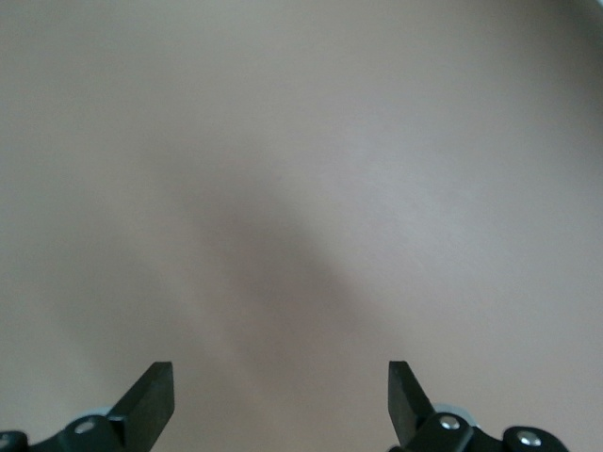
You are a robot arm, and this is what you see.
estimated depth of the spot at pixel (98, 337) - 17 in
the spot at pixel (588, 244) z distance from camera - 14 in
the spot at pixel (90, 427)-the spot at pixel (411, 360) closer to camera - The spot at pixel (90, 427)
